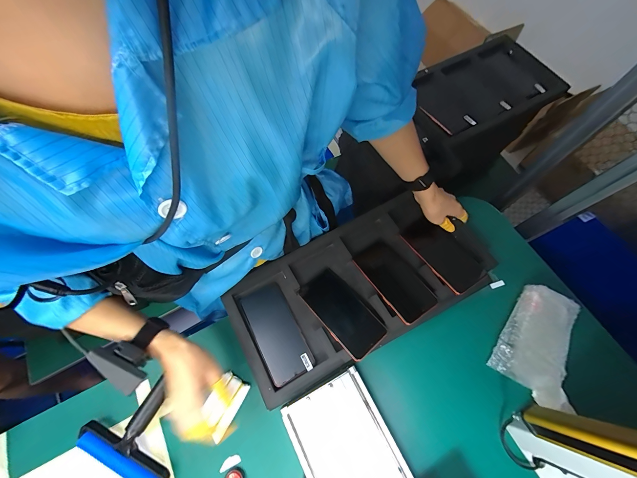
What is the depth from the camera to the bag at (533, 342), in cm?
50.2
